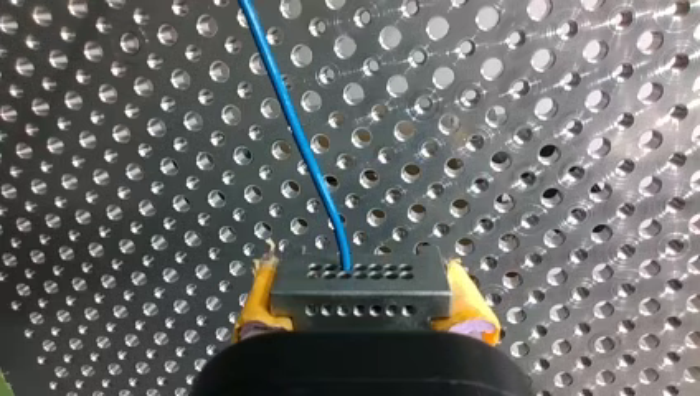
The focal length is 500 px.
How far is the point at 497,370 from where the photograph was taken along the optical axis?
7.9 cm

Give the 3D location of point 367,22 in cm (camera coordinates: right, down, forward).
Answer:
(0.6, -8.0, 21.1)

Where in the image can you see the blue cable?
(301, 141)

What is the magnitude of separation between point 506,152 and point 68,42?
21.1 cm

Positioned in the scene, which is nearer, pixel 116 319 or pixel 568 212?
pixel 568 212

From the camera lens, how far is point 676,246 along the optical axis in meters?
0.223

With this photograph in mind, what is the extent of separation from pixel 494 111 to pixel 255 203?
123 millimetres

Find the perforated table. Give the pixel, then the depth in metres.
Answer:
(537,165), 0.221 metres

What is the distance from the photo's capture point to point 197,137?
0.244 m

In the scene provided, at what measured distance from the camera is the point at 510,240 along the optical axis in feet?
0.778

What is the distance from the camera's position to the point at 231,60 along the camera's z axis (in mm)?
227

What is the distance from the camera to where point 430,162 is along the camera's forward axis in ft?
0.748

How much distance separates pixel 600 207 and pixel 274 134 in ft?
0.498

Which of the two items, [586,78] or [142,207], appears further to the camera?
[142,207]

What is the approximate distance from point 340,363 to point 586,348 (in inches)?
8.39

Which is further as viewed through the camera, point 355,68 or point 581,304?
point 581,304

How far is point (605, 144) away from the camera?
0.214 meters

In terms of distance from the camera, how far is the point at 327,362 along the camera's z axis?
7.8cm

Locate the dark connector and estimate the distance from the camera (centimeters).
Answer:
(355,286), 11.4 centimeters

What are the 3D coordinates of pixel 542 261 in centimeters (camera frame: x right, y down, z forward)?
(9.0, 2.4, 23.6)
